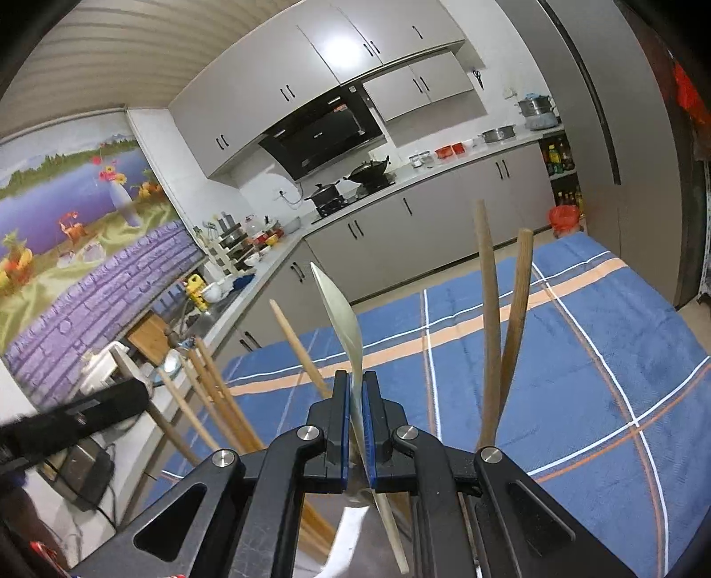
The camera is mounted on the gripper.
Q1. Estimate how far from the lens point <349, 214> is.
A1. 190.6 centimeters

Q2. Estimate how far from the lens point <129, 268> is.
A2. 114.8 centimeters

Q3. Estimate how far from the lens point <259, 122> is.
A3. 171.1 centimeters

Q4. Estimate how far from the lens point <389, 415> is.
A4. 9.1 centimeters

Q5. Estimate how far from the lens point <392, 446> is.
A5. 7.6 centimeters

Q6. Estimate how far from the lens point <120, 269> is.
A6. 109.4 centimeters

